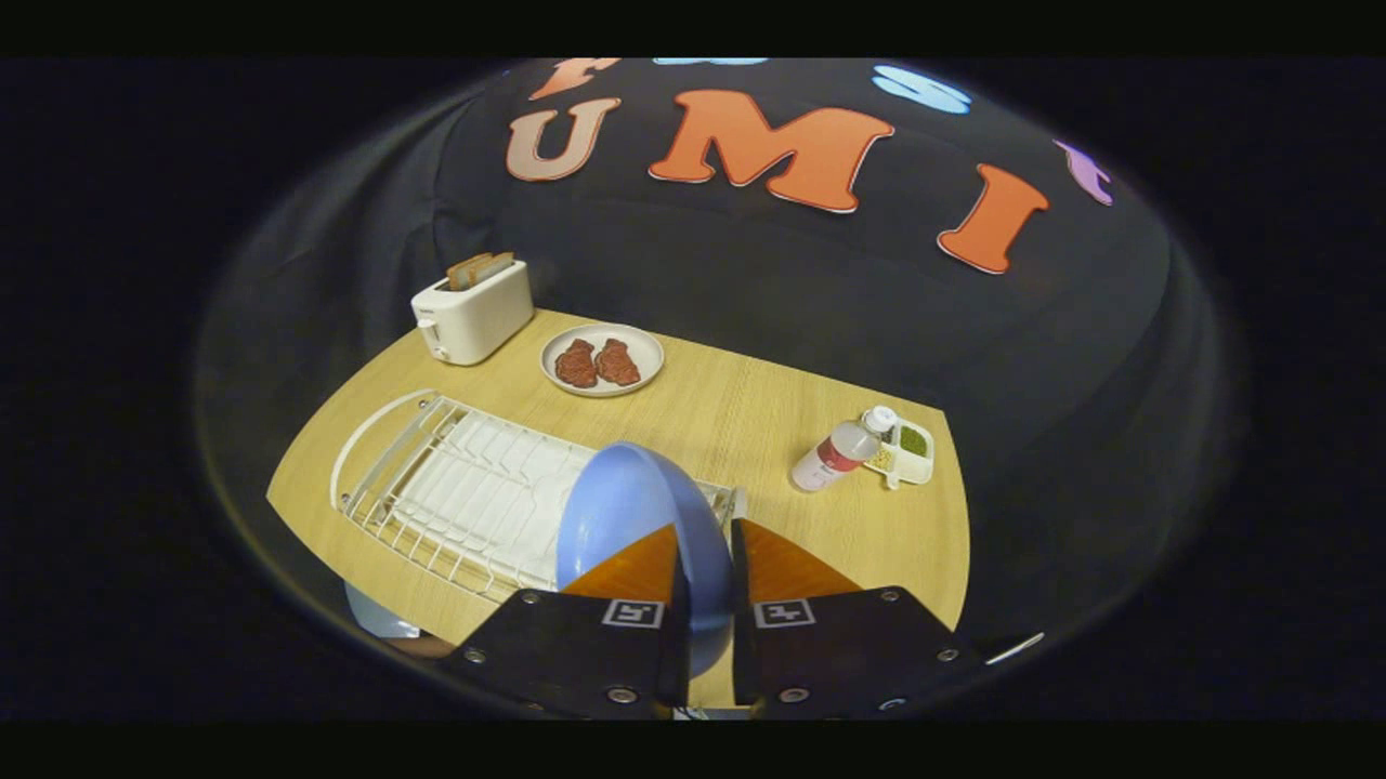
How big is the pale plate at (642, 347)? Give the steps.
Physical size ≈ 19.2 cm
Opposite edges: (540, 360), (663, 360)
Size in pixels = 663 - 540 = 123 px
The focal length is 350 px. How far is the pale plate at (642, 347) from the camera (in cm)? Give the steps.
Distance from the camera = focal length * physical size / size in pixels = 350 * 19.2 / 123 = 54.6 cm
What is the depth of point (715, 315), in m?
0.592
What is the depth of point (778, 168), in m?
0.362
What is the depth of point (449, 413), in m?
0.403
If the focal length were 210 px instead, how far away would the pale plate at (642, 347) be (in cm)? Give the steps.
Distance from the camera = focal length * physical size / size in pixels = 210 * 19.2 / 123 = 32.8 cm
